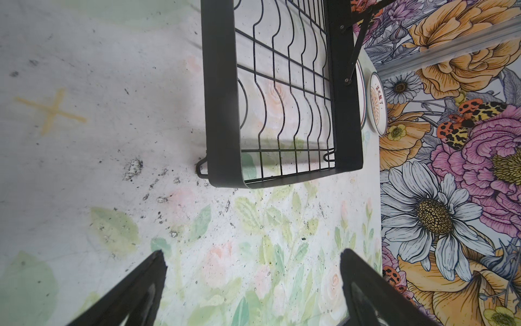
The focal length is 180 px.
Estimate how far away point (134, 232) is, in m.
0.149
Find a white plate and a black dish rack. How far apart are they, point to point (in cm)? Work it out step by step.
White plate: pixel (378, 103), depth ≈ 65.8 cm
Black dish rack: pixel (281, 51), depth ≈ 25.7 cm
Gap in the image plane ≈ 41.4 cm
Depth gap = 65.8 - 25.7 = 40.1 cm
Total distance = sqrt(gap in the image plane^2 + depth gap^2) = sqrt(41.4^2 + 40.1^2) = 57.6 cm
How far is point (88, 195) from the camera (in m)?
0.132
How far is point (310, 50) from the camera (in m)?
0.317
